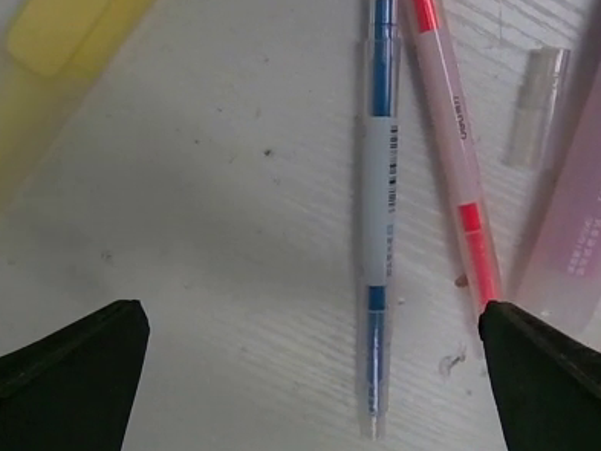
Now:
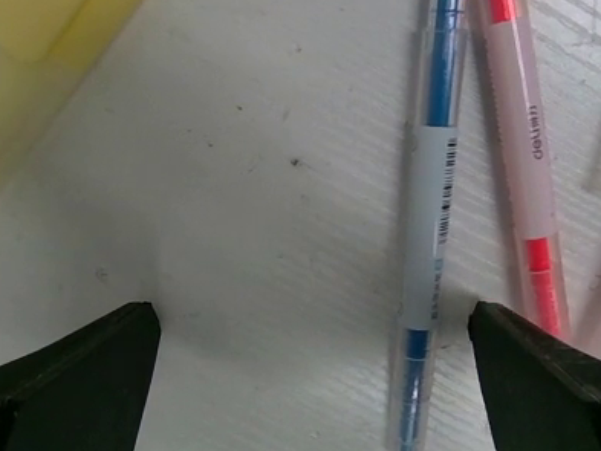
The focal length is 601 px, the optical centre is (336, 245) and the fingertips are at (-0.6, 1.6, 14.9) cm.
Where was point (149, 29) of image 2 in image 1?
[144, 47]
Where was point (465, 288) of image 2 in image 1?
[414, 250]
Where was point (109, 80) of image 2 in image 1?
[110, 90]
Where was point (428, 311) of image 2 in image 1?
[384, 270]
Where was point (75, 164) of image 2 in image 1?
[83, 162]
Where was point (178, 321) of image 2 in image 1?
[172, 294]
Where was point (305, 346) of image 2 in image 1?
[281, 306]
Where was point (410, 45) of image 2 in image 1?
[356, 52]
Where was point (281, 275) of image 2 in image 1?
[259, 247]
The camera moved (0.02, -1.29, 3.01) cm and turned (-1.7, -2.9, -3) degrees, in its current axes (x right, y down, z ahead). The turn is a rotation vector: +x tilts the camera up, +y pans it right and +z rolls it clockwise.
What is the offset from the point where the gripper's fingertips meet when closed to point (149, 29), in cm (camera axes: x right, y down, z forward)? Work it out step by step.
Same point in image 1: (144, 47)
Lens distortion: small
Without the rotation = (144, 47) rotated by (1.7, 2.9, 3) degrees = (186, 21)
Parallax in x = 186 - 149 = 37 px
Pixels from centre = 186 - 336 = -150 px
Depth = (focal length × move right - pixels from centre × move ahead) / parallax = (601 × 0.02 - (-150) × 3.01) / 37 = (12.02 - (-451.5)) / 37 = 463.52 / 37 = 12.5 cm
Right of the camera = (x - centre x) × depth / focal length = (149 - 336) × 12.5 / 601 = -3.9 cm
Down from the camera = (y - centre y) × depth / focal length = (29 - 245) × 12.5 / 601 = -4.5 cm
Offset = (right, down, depth) - fingertips = (-3.9, -4.5, 12.5) - (-0.6, 1.6, 14.9) = (-3.3, -6.1, -2.4) cm
Between the fingers? no
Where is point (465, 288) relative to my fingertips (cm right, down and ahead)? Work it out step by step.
Same point in image 1: (414, 250)
Lens distortion: small
Without the rotation = (414, 250) rotated by (1.7, 2.9, 3) degrees = (445, 237)
Parallax in y = 237 - 288 = -51 px
Pixels from centre = 237 - 245 = -8 px
Depth = (focal length × move down - pixels from centre × move ahead) / parallax = (601 × (-1.29) - (-8) × 3.01) / (-51) = (-775.29 - (-24.08)) / (-51) = -751.21 / (-51) = 14.7 cm
Right of the camera = (x - centre x) × depth / focal length = (465 - 336) × 14.7 / 601 = 3.2 cm
Down from the camera = (y - centre y) × depth / focal length = (288 - 245) × 14.7 / 601 = 1.1 cm
Offset = (right, down, depth) - fingertips = (3.2, 1.1, 14.7) - (-0.6, 1.6, 14.9) = (3.8, -0.5, -0.2) cm
Between the fingers? maybe
